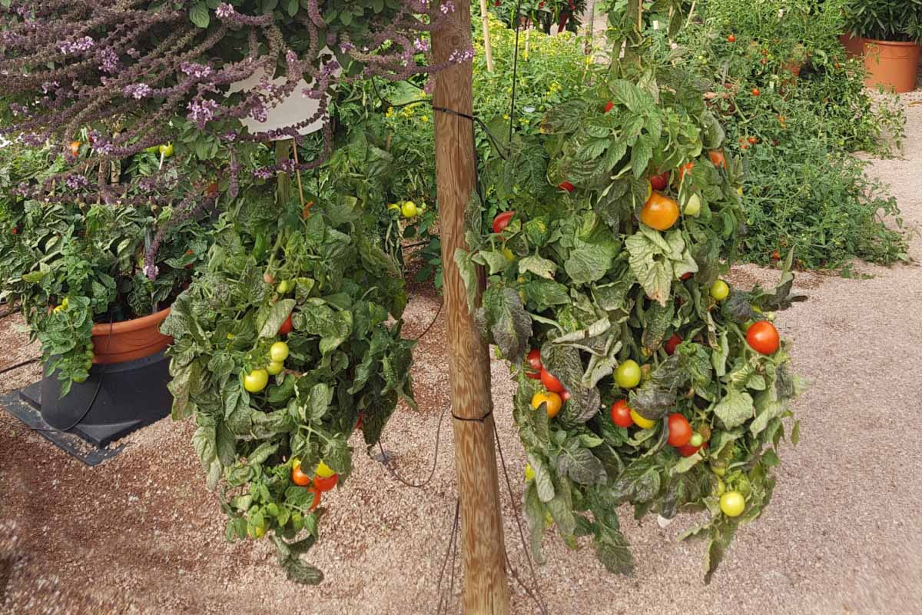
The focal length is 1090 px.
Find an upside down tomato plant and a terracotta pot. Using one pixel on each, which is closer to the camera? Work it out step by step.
Upside down tomato plant: pixel (632, 320), depth ≈ 200.0 cm
Terracotta pot: pixel (129, 339), depth ≈ 350.7 cm
Comparison: 200.0 < 350.7
Closer to the camera: upside down tomato plant
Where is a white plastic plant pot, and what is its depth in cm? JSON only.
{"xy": [286, 106], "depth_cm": 196.8}
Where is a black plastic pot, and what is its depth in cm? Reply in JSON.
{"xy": [106, 400], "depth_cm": 356.6}
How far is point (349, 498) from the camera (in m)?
3.196
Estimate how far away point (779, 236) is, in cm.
470.6
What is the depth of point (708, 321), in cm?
199.2
